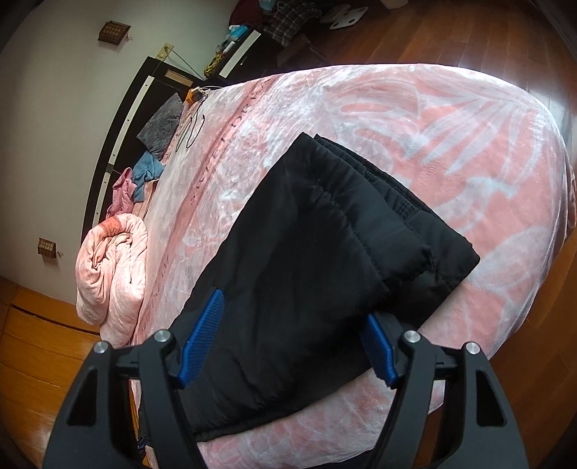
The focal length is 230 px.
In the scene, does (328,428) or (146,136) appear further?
(146,136)

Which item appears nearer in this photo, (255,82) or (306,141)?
(306,141)

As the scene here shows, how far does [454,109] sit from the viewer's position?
5.14 inches

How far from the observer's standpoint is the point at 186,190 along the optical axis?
597mm

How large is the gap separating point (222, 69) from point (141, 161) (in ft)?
2.961

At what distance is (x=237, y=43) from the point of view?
3.873ft

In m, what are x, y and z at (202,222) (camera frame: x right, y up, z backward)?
(-0.167, 0.023, -0.420)

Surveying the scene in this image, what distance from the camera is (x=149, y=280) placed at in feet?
2.469

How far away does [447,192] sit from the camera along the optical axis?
0.124 m

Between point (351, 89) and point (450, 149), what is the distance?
0.537ft

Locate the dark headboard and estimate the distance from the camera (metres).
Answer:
(137, 114), 1.342 metres

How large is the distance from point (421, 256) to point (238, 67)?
173.0 cm

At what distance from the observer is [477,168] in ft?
0.360

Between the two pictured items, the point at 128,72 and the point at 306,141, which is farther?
the point at 128,72

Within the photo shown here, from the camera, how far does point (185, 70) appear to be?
4.462 feet

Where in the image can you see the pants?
(322, 259)

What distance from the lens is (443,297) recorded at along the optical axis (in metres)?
0.100

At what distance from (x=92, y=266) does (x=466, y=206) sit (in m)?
1.168

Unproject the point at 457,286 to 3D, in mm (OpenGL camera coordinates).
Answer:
(100, -31, -104)
